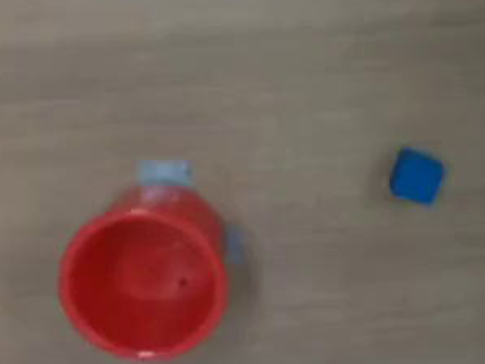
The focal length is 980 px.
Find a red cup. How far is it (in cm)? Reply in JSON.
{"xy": [141, 270], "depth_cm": 63.3}
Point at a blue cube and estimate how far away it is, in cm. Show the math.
Pixel: (417, 173)
Endpoints: (393, 168), (440, 185)
Size in pixels = √((440 − 393)² + (185 − 168)²) = 50 px
Actual size ≈ 3.0 cm
Depth = focal length × actual size / size in pixels = 980 × 3.0 / 50 = 58.8 cm
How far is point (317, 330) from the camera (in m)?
0.65
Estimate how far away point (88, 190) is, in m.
0.63
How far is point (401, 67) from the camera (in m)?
0.60
